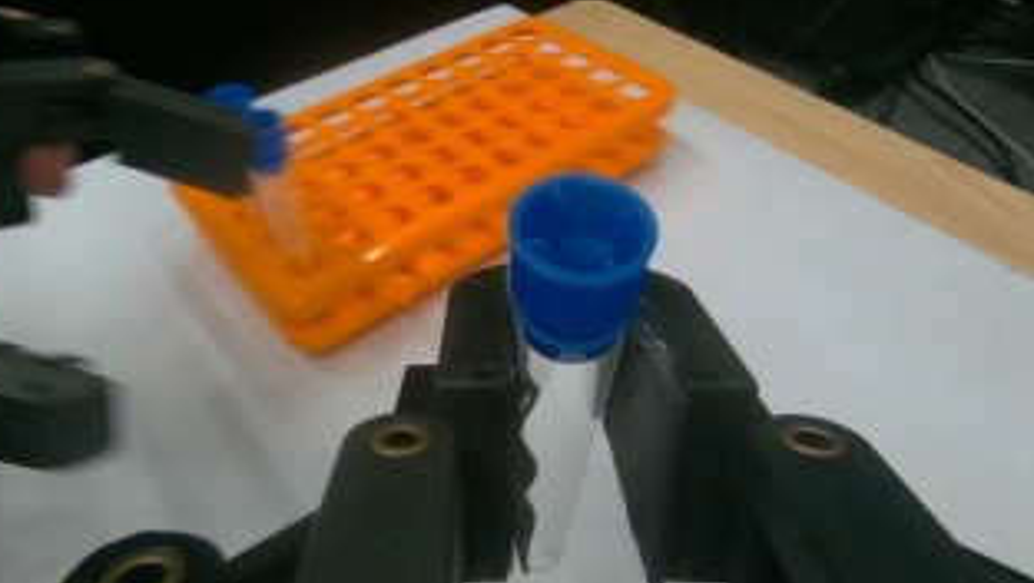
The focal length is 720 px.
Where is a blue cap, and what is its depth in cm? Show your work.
Pixel: (584, 233)
Edges: (558, 354), (594, 176)
Size in the image = √((594 - 558)² + (354 - 176)²) = 182 px
Real size ≈ 2.1 cm
Depth = focal length · real size / size in the image = 720 · 2.1 / 182 = 8.3 cm
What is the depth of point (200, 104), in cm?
19.5
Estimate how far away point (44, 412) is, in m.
0.12
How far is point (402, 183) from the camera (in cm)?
34.2
